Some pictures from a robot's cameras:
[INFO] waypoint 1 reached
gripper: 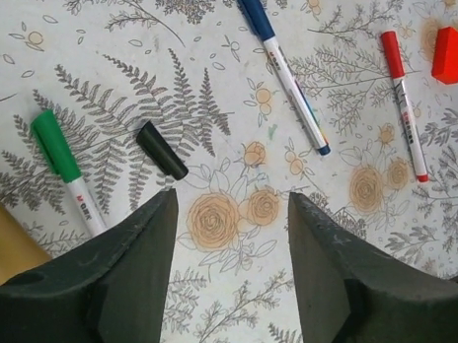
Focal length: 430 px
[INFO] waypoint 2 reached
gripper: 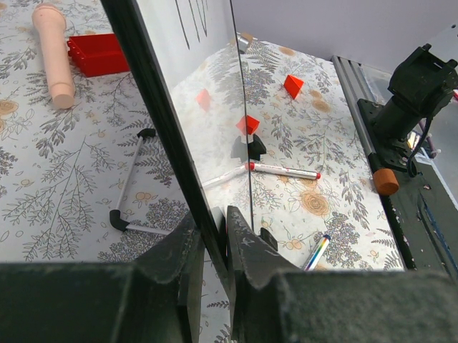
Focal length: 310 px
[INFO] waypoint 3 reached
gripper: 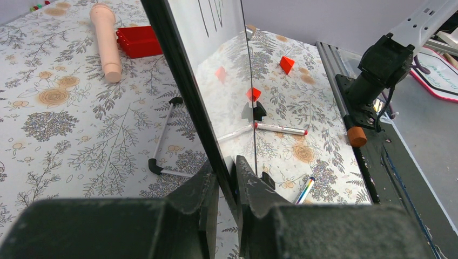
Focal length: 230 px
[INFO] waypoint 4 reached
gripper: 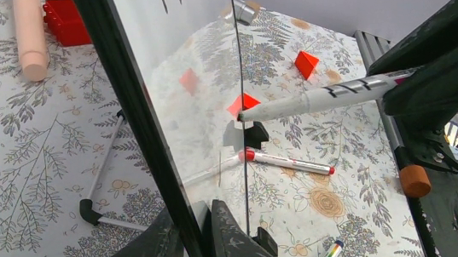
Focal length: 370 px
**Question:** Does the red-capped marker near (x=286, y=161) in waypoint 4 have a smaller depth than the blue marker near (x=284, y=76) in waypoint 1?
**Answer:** No.

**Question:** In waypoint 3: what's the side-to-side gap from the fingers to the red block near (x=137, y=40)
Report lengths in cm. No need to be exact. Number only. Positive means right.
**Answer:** -18

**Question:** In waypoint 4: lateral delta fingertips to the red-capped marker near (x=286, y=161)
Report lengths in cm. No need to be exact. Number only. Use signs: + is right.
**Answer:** +10

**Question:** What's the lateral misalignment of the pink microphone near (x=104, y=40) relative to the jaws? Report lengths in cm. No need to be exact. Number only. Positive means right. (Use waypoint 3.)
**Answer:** -24

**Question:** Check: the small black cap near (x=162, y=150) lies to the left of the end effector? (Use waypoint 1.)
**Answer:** Yes.

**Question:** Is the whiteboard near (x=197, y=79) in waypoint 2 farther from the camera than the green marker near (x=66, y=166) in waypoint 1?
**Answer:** No.

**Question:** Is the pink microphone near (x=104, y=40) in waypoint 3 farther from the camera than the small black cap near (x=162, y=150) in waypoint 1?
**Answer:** Yes.

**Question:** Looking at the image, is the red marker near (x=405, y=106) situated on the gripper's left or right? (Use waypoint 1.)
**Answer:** right

